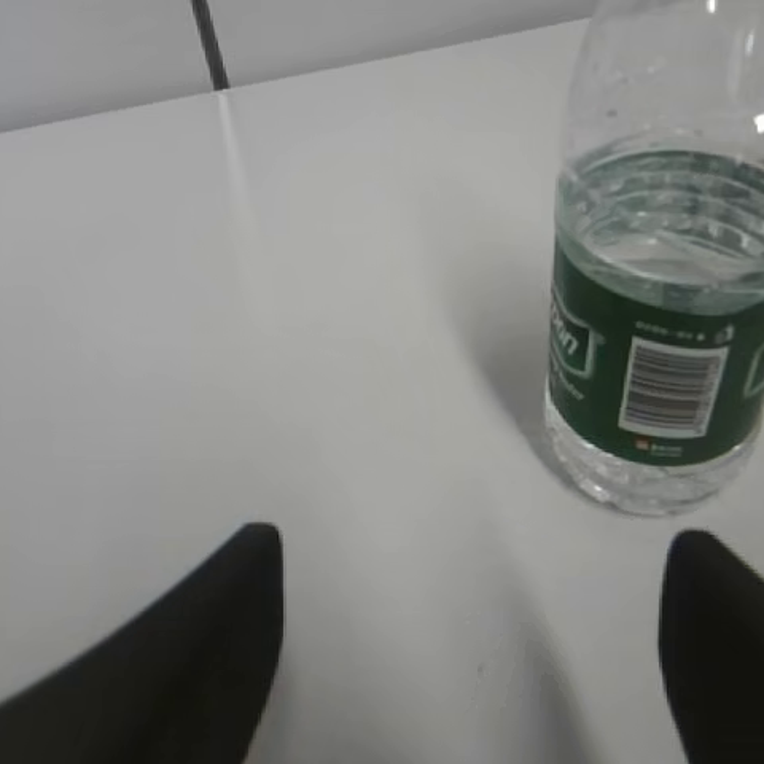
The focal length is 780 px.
TCP vertical move in camera frame for the bottle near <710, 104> = up
left or right from the jaws to the bottle = right
in-plane offset from the tool axis to the green label near <661, 385> (cm) = 4.2 to the right / 0.3 up
estimated depth of the green label near <661, 385> (cm) = 17.8
sensor-to-bottle distance (cm) = 40.3
